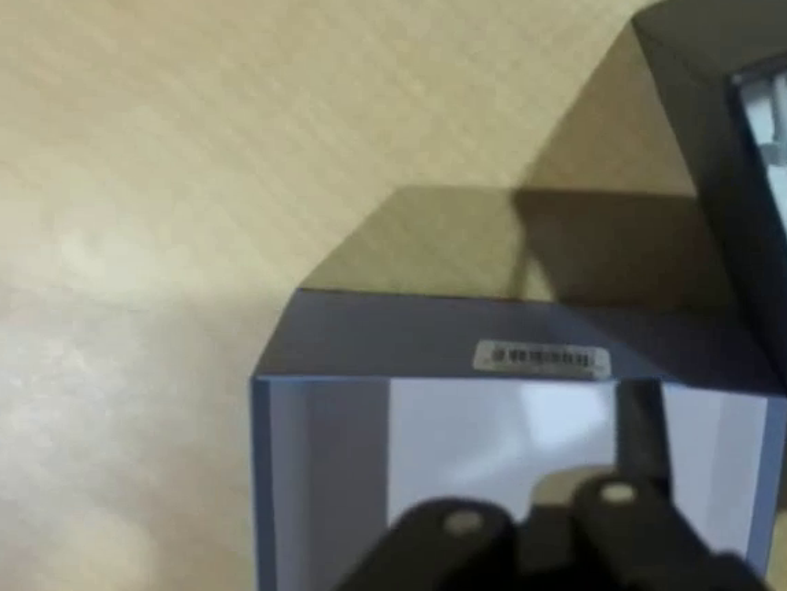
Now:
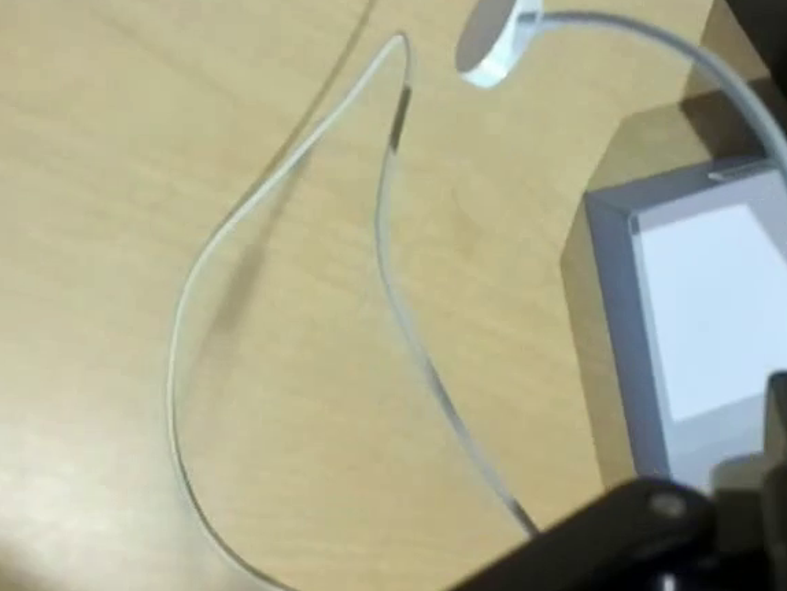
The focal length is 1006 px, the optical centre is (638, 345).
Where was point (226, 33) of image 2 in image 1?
out of view
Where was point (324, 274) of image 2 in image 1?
out of view
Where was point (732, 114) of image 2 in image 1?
[609, 240]
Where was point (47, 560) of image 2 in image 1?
out of view
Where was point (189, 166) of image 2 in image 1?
out of view
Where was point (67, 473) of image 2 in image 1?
out of view
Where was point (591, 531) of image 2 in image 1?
on the gripper
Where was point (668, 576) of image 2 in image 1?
on the gripper
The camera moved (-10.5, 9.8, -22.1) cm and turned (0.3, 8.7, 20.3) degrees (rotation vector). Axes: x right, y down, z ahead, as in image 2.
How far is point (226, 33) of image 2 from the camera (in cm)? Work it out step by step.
Same point in image 1: out of view, so can't triangulate
Depth ≈ 39.5 cm
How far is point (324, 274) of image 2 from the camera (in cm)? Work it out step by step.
Same point in image 1: out of view, so can't triangulate
Depth ≈ 43.8 cm
